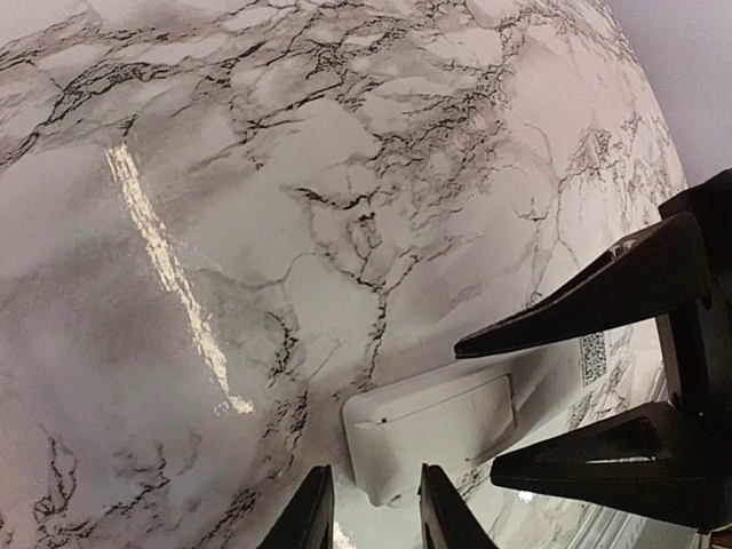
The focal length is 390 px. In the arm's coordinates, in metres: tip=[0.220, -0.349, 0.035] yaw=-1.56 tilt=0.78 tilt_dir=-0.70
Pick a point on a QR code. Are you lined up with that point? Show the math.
QR code: pixel (593, 366)
Going straight down, the gripper lands at: (360, 474)
Error right in the image ≈ 0.127 m
Error up in the image ≈ 0.021 m
Image right, in the arm's axes = (cos(yaw), sin(yaw)) = (cos(-1.56), sin(-1.56)) = (0.011, -1.000)
Image up, in the arm's axes = (-sin(yaw), cos(yaw)) = (1.000, 0.011)
Move = error right × image right + error up × image up = 0.127 × (0.011, -1.000) + 0.021 × (1.000, 0.011) = (0.022, -0.127) m
Goal = tip + move = (0.220, -0.349) + (0.022, -0.127) = (0.242, -0.476) m
Distance to move = √(0.022² + (-0.127)²) = 0.129 m
Lined up (within 0.02 m)? 0.129 ≥ 0.02, so no
